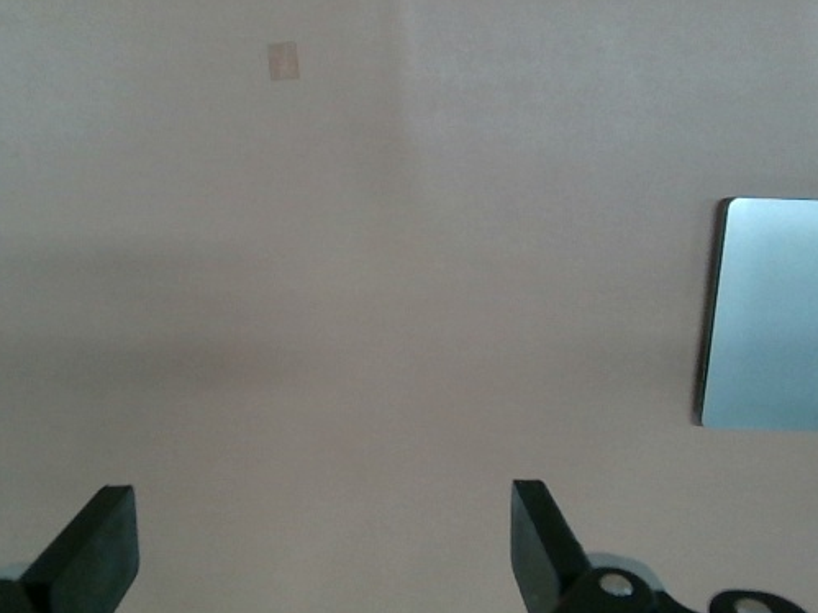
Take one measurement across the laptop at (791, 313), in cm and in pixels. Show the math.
True size: about 20.9 cm
Endpoints: (791, 200), (791, 428)
Size in pixels = 428 - 200 = 228 px
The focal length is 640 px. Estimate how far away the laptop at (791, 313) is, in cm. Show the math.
Distance = focal length * true size / size in pixels = 640 * 20.9 / 228 = 58.7 cm
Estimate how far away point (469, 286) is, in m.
0.551
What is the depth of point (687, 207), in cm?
54.5
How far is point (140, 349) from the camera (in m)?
0.551
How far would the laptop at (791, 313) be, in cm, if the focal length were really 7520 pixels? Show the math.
Distance = focal length * true size / size in pixels = 7520 * 20.9 / 228 = 689.3 cm
